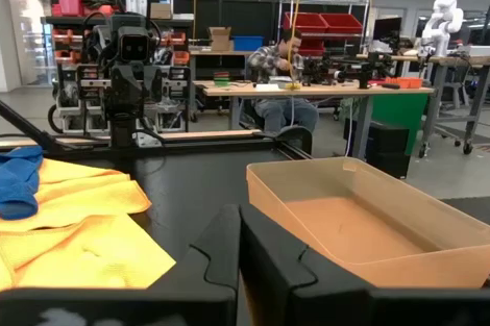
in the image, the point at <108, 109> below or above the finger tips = above
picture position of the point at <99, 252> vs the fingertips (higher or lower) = lower
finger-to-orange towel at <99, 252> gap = 30.6 centimeters
